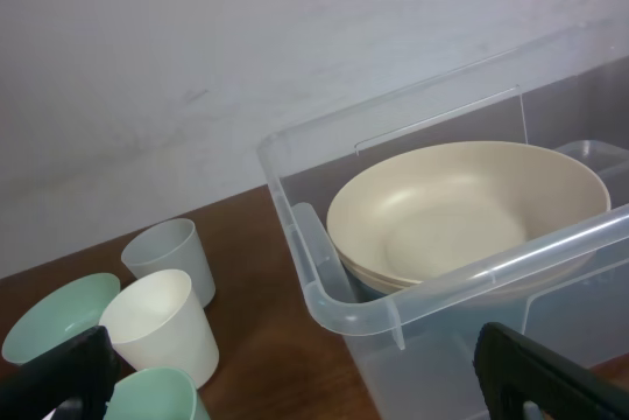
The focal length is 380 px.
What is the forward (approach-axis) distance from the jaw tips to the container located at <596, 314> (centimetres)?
approximately 8.7 cm

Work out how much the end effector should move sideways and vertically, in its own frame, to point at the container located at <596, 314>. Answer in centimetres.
right by 16.2 cm; down by 6.7 cm

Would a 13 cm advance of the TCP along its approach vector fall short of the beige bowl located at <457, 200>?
yes

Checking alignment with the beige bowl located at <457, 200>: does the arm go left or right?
right

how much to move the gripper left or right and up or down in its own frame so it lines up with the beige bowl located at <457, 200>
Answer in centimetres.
right by 15.6 cm; down by 8.3 cm

